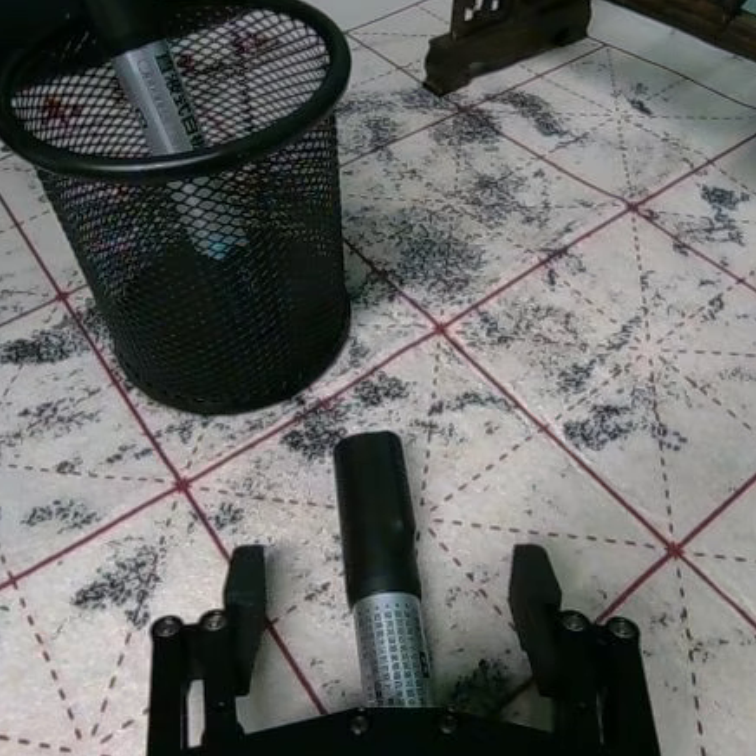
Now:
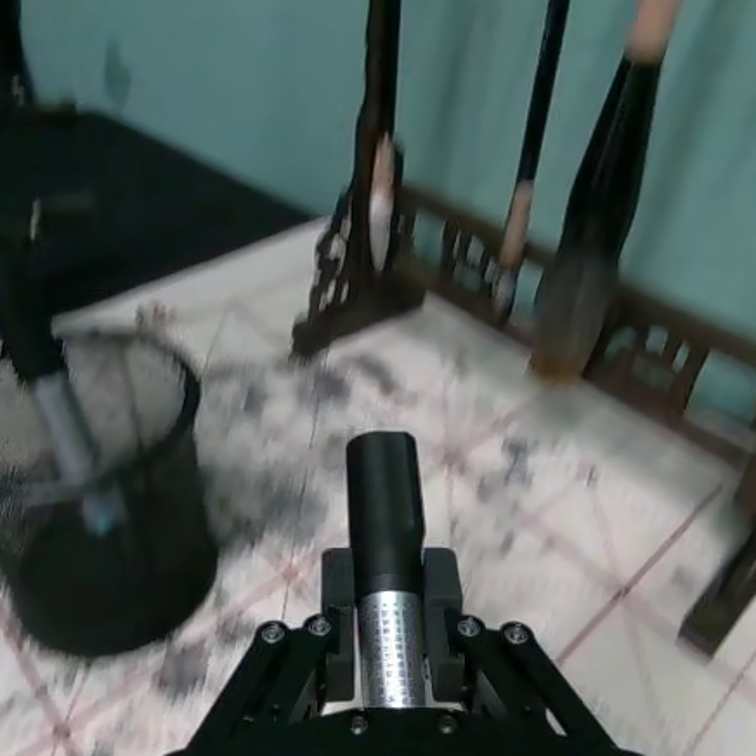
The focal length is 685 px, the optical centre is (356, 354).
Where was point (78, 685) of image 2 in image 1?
[196, 438]
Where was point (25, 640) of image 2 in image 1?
[131, 388]
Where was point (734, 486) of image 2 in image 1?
out of view
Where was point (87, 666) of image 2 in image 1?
[205, 419]
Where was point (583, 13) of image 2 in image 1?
out of view
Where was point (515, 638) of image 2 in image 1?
on the gripper
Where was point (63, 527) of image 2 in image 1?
[174, 228]
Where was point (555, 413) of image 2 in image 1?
out of view
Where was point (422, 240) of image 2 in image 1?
out of view
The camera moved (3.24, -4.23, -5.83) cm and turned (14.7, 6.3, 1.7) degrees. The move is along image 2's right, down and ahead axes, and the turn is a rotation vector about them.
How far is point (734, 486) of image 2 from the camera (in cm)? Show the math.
Same point in image 1: out of view, so can't triangulate
Depth by eye: about 33.8 cm
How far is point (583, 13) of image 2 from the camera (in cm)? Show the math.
Same point in image 1: out of view, so can't triangulate
Depth by eye: about 36.5 cm
